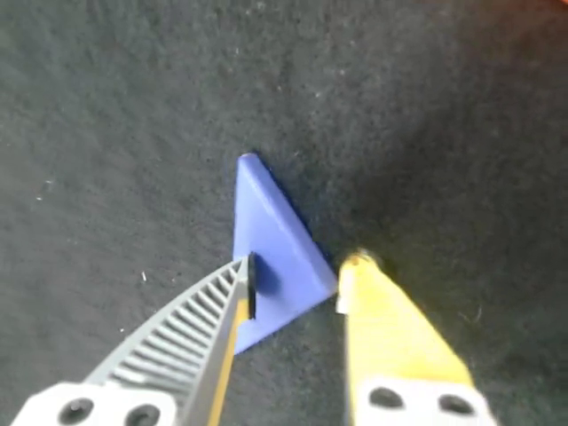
distance the violet-blue triangle located at 271,232 and pixel 49,197
Approx. 83 millimetres.
What's the depth to pixel 60,74?
Approx. 130 millimetres.
Looking at this photo, is pixel 499,250 or pixel 185,411 farther from where the picture was taken?
Pixel 499,250.
Ranking the violet-blue triangle located at 271,232 and pixel 49,197 by distance from the camera, which comes out farther?
Pixel 49,197.
How far apart are pixel 60,74 and pixel 387,157 in real space, point to point?
Approx. 105 millimetres.
